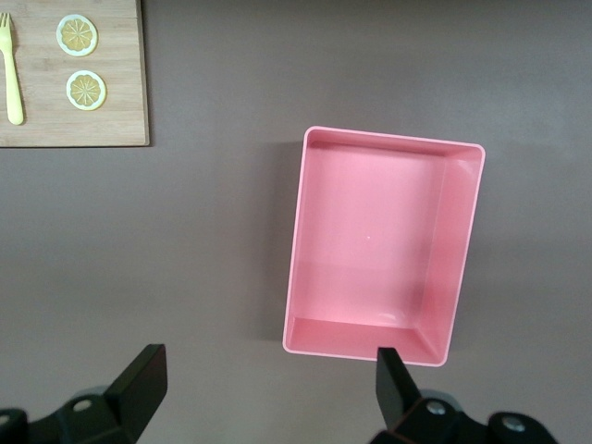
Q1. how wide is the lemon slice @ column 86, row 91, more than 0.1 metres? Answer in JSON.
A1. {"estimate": false}

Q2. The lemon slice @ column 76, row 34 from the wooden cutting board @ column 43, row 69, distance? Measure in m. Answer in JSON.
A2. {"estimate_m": 0.07}

